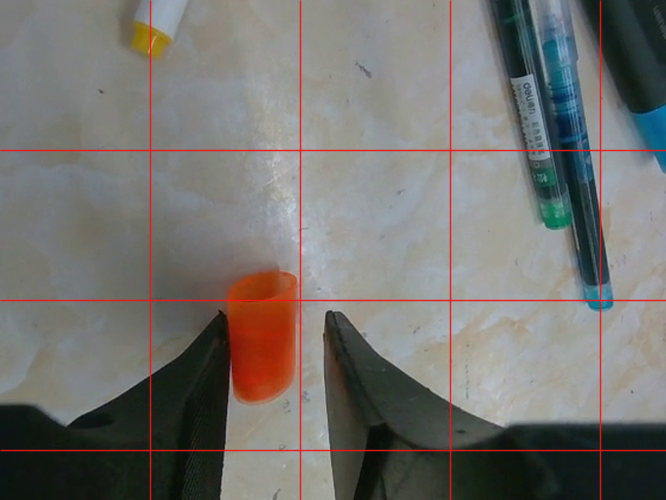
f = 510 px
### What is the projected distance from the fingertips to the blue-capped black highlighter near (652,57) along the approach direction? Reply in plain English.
About 8.2 cm along the axis.

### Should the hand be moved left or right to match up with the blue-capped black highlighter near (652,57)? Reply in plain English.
From what I can see, right.

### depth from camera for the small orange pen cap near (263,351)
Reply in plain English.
It's roughly 13.7 cm from the lens.

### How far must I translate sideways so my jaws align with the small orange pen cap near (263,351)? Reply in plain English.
0.5 cm to the left.

